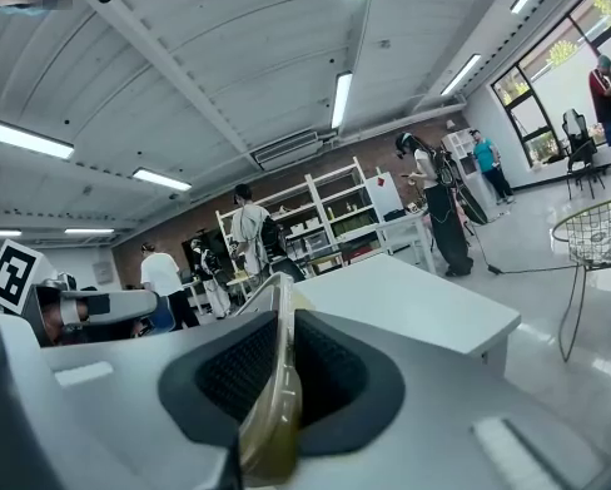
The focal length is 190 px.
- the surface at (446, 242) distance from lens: 1.70 m
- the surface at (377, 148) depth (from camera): 3.73 m
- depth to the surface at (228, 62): 1.31 m
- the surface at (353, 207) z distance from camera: 3.49 m
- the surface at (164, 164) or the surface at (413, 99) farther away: the surface at (413, 99)
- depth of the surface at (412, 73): 2.28 m
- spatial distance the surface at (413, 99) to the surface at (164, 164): 5.04 m
